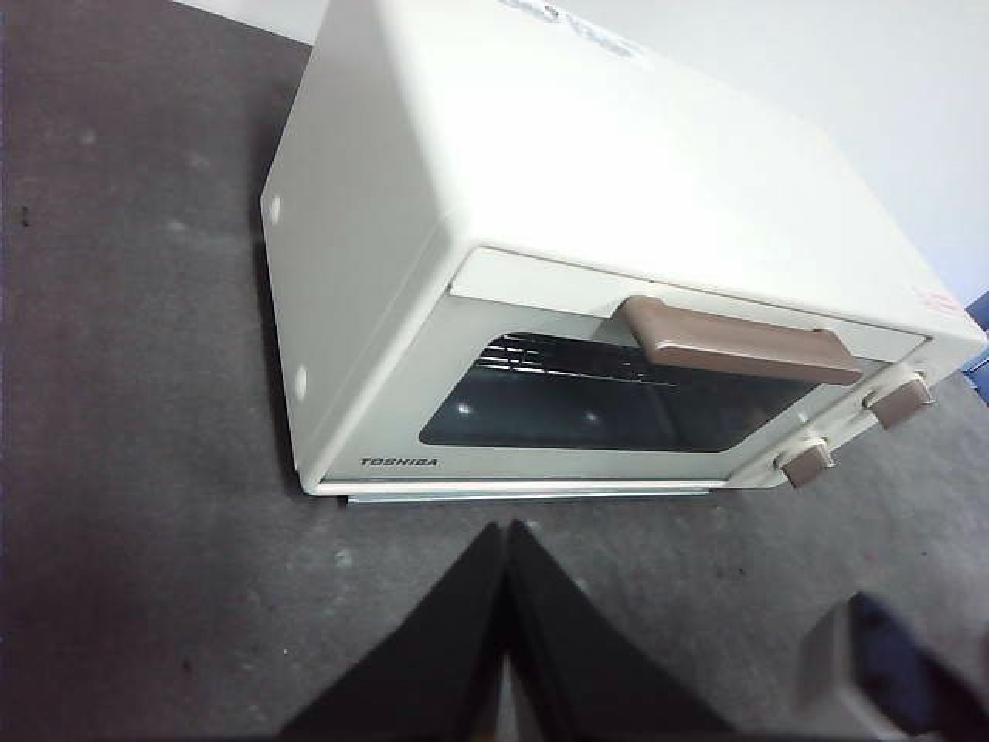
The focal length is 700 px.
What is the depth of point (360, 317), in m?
0.285
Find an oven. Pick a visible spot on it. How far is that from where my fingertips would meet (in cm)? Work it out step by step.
Where the fingertips would meet: at (512, 540), depth: about 12.3 cm
Oven: at (510, 203), depth: about 24.3 cm
Forward = object depth - fingertip depth = 24.3 - 12.3 = 12.0 cm
Right of the fingertips: about 0.0 cm
Down from the fingertips: about -8.8 cm
Straight-line distance = sqrt(forward^2 + right^2 + down^2) = sqrt(12.0^2 + 0.0^2 + (-8.8)^2) = 14.9 cm
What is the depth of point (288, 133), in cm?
39.9
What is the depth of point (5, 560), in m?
0.286
